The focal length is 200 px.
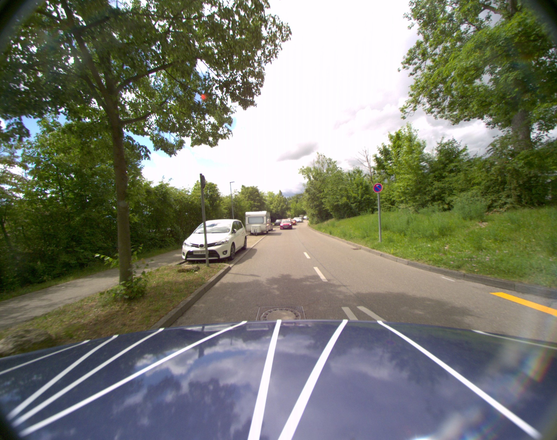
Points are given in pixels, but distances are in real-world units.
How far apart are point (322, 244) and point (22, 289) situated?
12.4 metres

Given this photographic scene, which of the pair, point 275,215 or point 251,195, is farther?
point 275,215

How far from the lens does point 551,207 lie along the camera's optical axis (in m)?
8.19

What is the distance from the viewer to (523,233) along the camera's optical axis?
21.3 feet

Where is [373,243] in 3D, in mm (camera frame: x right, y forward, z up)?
(4702, 9783, -1054)

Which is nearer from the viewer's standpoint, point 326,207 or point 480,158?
point 480,158

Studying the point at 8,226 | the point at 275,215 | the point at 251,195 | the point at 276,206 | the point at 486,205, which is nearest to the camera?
the point at 8,226

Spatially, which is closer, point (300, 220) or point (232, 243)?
point (232, 243)

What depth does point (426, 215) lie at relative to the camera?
1166 cm

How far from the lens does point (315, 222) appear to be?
33526 millimetres

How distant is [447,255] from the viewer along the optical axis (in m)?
6.17

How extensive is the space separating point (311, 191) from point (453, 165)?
67.0 ft

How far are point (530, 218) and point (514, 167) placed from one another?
219 cm

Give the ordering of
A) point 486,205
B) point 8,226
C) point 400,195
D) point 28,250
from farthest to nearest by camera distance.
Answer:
point 400,195
point 486,205
point 28,250
point 8,226

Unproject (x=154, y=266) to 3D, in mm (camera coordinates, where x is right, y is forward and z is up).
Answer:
(-4697, 7337, -1666)

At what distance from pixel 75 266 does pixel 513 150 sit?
57.2 ft

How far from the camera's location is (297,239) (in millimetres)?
17014

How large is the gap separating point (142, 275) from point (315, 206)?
95.9 ft

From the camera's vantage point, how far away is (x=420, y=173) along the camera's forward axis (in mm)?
12676

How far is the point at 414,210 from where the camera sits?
13757 millimetres

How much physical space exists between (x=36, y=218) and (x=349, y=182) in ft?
81.6

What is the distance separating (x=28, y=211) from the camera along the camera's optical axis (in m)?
5.84

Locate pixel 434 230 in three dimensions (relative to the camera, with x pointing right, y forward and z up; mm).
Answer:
(7343, 9264, -396)
